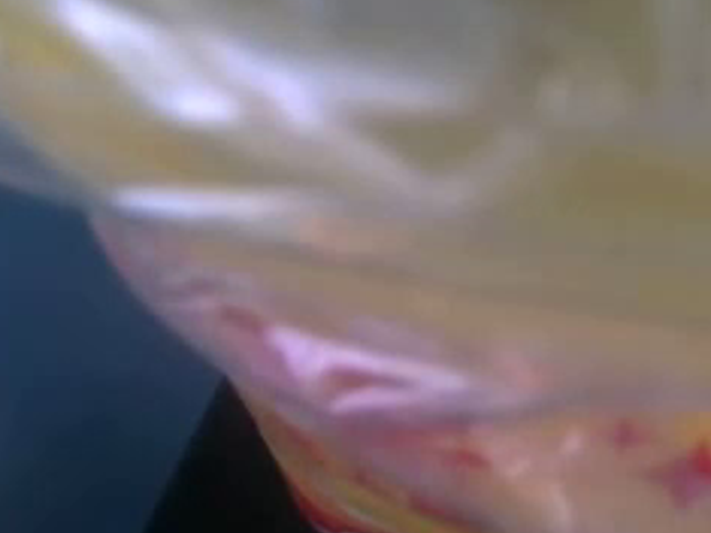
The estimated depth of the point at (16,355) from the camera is 35.3 cm.
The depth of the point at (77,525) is 32.6 cm.
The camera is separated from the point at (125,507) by 32.6 cm.
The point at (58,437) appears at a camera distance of 33.9 cm.
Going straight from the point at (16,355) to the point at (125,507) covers 6.7 cm.
